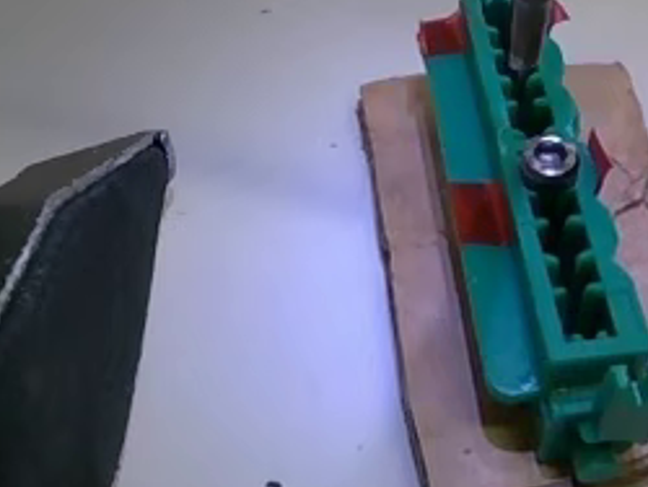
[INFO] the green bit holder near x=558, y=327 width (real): 1.4 cm
